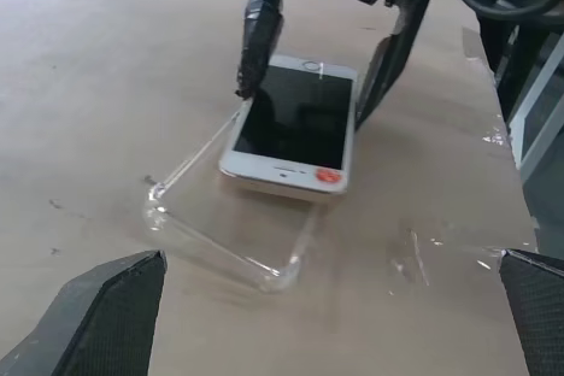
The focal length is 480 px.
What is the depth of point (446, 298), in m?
0.185
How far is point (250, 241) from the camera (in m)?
0.190
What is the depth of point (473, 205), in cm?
23.6
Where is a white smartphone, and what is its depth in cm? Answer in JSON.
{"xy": [291, 140], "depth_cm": 22.5}
